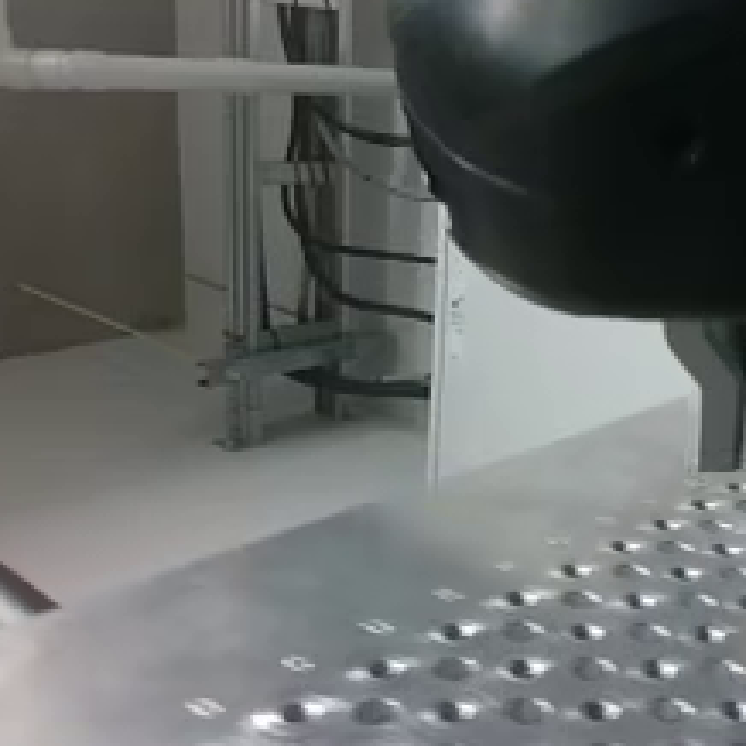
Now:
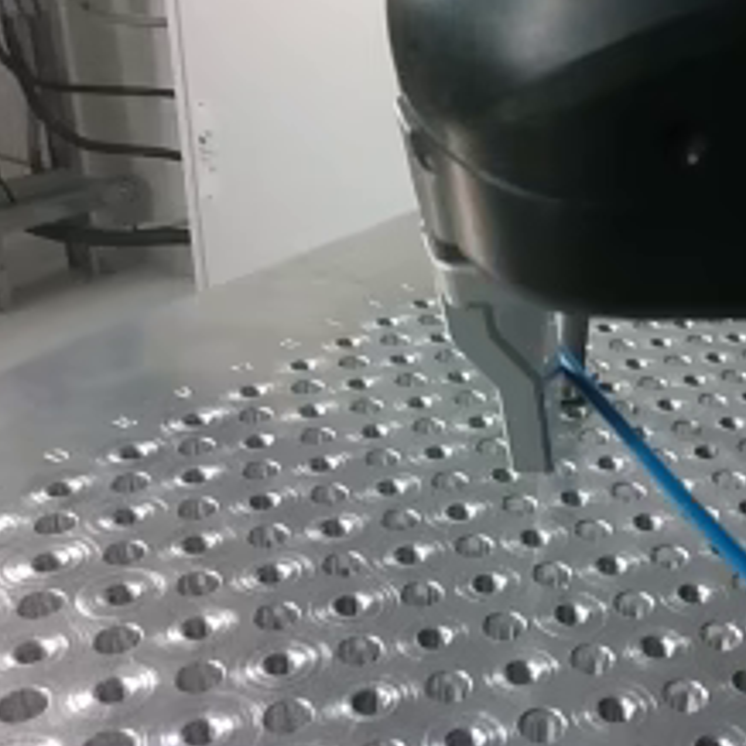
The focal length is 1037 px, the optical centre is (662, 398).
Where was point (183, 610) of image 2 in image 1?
out of view
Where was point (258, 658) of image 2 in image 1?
out of view
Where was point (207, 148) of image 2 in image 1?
[457, 312]
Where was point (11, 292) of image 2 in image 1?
[262, 429]
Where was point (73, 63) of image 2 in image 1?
[348, 228]
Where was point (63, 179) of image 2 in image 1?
[323, 330]
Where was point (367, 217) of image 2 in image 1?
[596, 385]
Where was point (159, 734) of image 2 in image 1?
out of view
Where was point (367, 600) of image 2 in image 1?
out of view
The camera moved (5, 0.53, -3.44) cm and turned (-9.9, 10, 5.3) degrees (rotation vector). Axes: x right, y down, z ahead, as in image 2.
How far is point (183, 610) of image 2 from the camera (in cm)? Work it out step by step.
In image 1: out of view, so can't triangulate
Estimated depth ~ 20.7 cm
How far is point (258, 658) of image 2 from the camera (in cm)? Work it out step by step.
In image 1: out of view, so can't triangulate
Estimated depth ~ 19.7 cm
